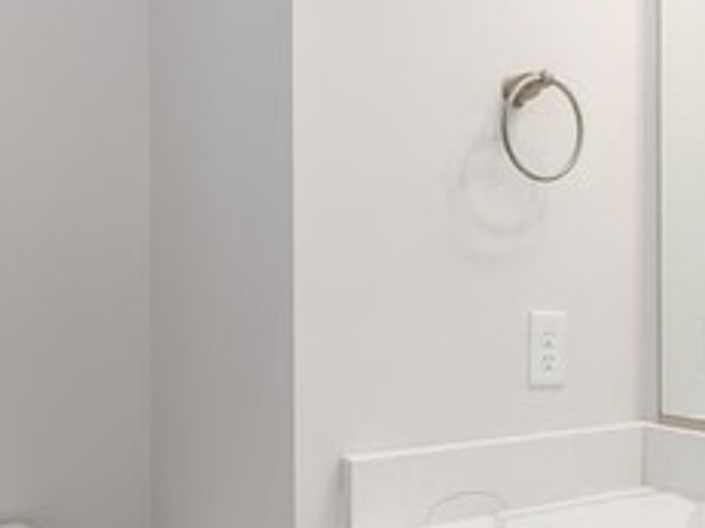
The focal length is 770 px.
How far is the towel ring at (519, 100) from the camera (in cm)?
107.3
